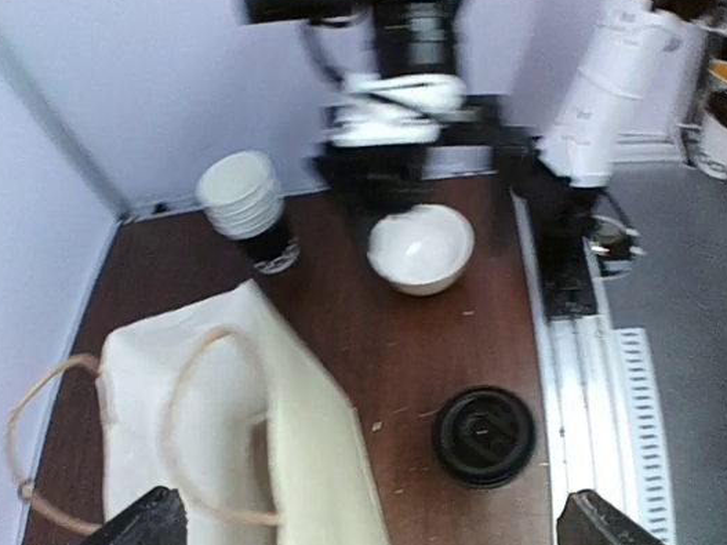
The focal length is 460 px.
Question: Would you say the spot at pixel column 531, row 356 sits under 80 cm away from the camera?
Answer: yes

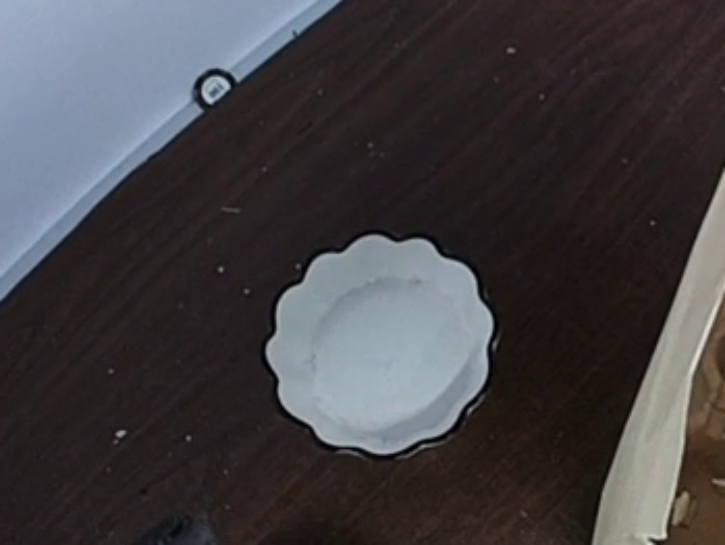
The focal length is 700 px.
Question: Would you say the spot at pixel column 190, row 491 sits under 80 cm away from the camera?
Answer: yes

